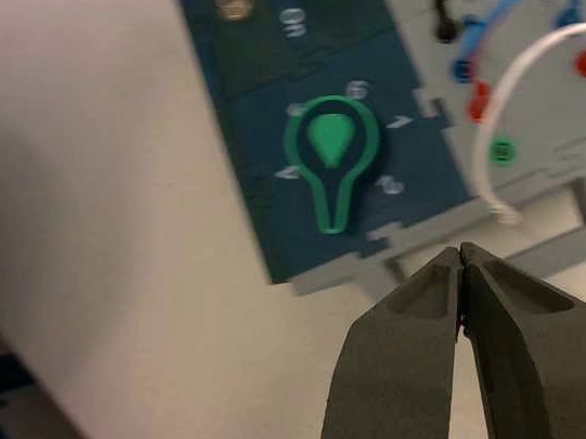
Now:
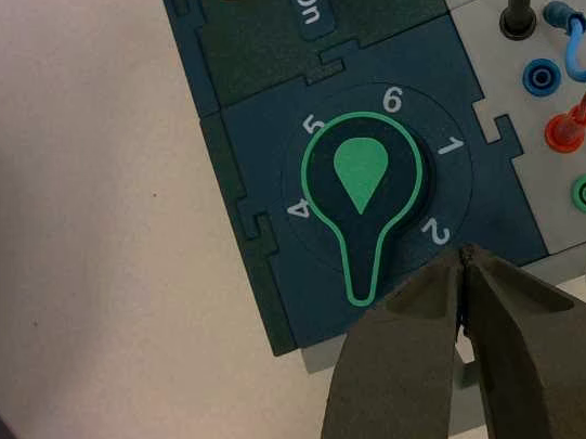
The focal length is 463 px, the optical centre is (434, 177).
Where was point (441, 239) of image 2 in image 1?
[394, 190]
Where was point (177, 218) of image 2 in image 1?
[189, 203]
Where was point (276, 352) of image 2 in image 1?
[270, 282]
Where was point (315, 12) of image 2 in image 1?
[298, 28]
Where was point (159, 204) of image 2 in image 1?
[175, 192]
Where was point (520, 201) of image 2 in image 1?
[450, 160]
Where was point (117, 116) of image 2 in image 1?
[139, 121]
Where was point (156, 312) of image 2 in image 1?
[172, 282]
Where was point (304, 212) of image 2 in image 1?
[294, 176]
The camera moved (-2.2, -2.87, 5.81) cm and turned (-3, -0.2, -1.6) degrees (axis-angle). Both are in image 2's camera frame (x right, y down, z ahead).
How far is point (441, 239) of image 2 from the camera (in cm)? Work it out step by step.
Same point in image 1: (394, 190)
Lens distortion: small
Corrected for the turn = (394, 190) rotated by (3, 0.2, 1.6) degrees = (396, 165)
Disparity in y = 165 - 239 = -74 px
Pixels from centre = 165 - 177 = -12 px
Depth = (focal length * move down - pixels from centre * move ahead) / disparity = (463 * (-2.87) - (-12) * 5.81) / (-74) = (-1328.81 - (-69.72)) / (-74) = -1259.09 / (-74) = 17.0 cm
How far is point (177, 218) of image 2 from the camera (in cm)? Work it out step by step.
Same point in image 1: (189, 203)
Lens distortion: small
Corrected for the turn = (189, 203) rotated by (3, 0.2, 1.6) degrees = (191, 172)
Disparity in y = 172 - 218 = -46 px
Pixels from centre = 172 - 177 = -5 px
Depth = (focal length * move down - pixels from centre * move ahead) / disparity = (463 * (-2.87) - (-5) * 5.81) / (-46) = (-1328.81 - (-29.05)) / (-46) = -1299.76 / (-46) = 28.3 cm
